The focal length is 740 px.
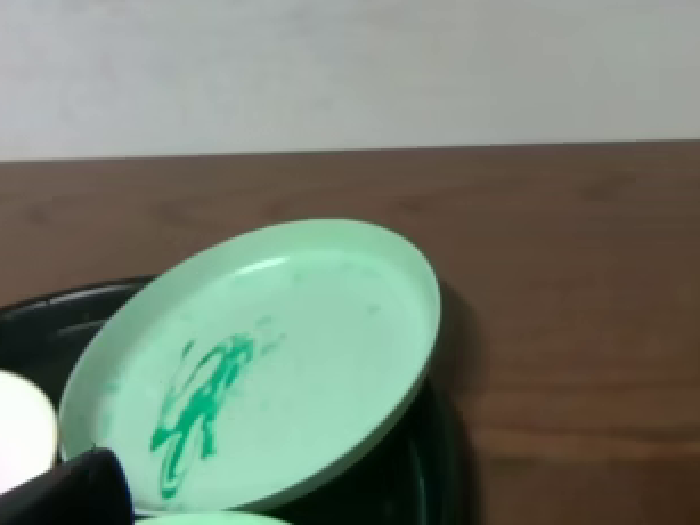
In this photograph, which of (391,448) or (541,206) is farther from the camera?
(541,206)

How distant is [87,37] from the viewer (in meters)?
0.655

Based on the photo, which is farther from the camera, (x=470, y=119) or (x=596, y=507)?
(x=470, y=119)

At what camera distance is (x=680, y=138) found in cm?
56.1

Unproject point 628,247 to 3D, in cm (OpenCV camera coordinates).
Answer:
(17.4, -0.9, 44.2)

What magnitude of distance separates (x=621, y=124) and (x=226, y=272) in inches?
13.35

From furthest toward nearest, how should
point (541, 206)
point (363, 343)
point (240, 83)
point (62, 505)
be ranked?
point (240, 83) → point (541, 206) → point (363, 343) → point (62, 505)

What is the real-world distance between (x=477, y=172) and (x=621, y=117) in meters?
0.127

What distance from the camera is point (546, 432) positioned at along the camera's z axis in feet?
1.068

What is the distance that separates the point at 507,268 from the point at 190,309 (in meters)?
0.183

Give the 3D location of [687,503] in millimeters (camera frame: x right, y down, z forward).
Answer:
(134, 96, 277)

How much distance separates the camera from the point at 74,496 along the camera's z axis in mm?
92

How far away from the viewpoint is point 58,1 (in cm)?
64.4

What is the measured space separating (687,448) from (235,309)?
240 mm

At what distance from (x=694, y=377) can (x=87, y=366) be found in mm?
296

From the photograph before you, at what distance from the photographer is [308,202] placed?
1.872 ft

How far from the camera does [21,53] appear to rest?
68.1 centimetres

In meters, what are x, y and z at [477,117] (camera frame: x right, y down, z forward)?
(0.106, -0.119, 0.599)

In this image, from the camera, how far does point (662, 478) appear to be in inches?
11.43

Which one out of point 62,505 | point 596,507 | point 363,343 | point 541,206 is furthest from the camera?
point 541,206

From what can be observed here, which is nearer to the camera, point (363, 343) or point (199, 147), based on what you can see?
point (363, 343)

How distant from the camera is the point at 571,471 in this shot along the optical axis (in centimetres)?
30.3

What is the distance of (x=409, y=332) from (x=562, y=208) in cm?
20.4
